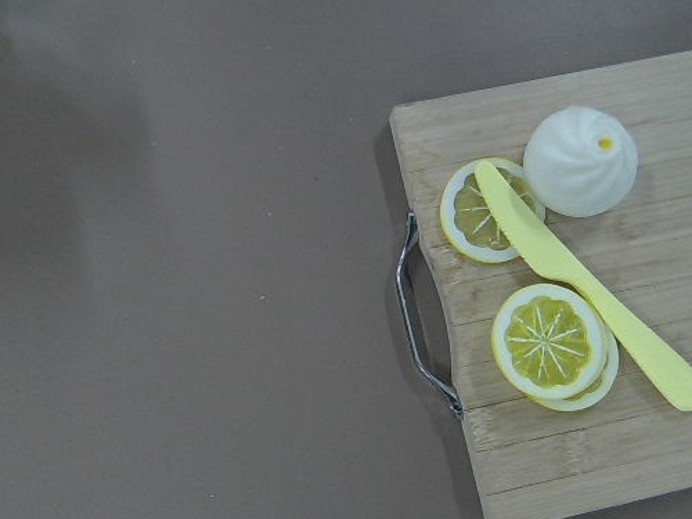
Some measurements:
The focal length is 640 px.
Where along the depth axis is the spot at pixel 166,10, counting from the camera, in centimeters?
39.2 cm.
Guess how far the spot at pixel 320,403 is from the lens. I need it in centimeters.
35.1 cm.
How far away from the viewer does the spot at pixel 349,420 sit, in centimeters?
35.0 cm.
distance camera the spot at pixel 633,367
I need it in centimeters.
34.7 cm.
